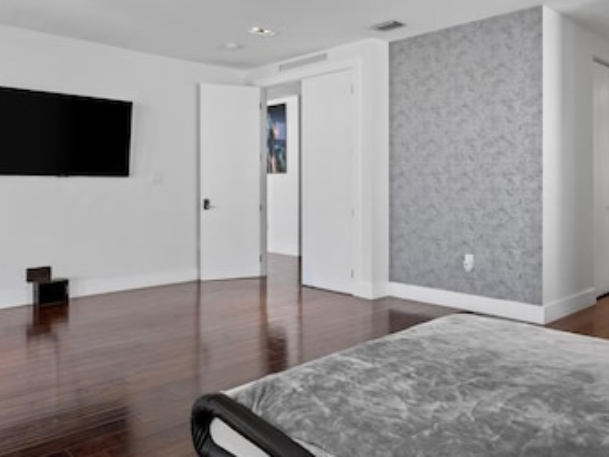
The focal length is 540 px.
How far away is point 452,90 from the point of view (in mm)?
5220

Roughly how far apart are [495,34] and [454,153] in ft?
3.73

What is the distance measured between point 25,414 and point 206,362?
113 centimetres

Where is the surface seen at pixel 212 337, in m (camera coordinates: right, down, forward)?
(-0.72, 0.83, 4.17)

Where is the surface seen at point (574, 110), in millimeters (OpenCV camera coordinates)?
(2519, -1125, 5126)

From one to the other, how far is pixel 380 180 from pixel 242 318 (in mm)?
2135

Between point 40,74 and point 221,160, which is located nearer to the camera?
point 40,74

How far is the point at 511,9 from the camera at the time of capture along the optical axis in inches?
184

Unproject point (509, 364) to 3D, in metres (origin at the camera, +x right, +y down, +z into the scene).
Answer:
(0.77, 0.51, 2.14)

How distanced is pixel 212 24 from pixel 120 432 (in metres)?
3.74

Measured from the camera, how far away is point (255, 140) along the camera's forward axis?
6.99 metres

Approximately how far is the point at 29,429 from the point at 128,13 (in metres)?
3.50

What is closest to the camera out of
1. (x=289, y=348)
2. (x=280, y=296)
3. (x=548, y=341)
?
(x=548, y=341)

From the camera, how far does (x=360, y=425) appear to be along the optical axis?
1760mm

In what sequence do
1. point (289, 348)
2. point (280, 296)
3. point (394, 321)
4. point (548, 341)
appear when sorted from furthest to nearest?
point (280, 296), point (394, 321), point (289, 348), point (548, 341)

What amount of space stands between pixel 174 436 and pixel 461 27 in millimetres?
4370

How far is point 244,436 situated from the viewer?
6.31 feet

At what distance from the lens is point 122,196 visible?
594cm

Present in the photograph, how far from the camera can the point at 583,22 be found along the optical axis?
5.11 m

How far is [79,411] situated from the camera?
2.83 m

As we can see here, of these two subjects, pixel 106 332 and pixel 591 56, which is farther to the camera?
pixel 591 56

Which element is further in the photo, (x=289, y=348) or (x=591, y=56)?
(x=591, y=56)

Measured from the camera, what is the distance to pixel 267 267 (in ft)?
25.1
